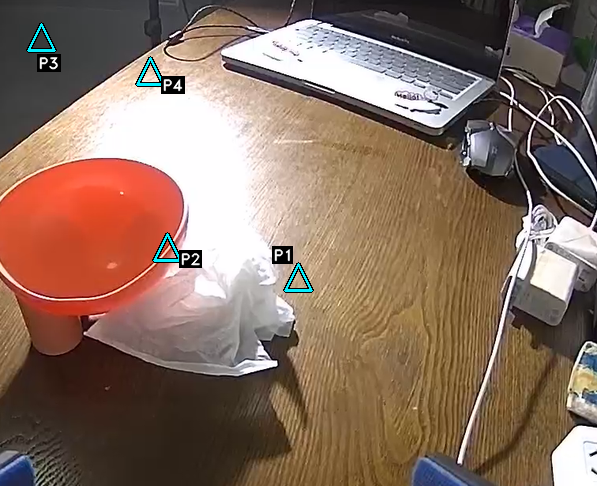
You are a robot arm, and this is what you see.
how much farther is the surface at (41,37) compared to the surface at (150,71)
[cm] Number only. 205
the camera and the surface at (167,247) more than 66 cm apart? no
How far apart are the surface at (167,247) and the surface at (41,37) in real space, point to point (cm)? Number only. 299
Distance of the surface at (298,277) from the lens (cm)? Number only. 46
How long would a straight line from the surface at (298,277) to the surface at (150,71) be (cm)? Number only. 45
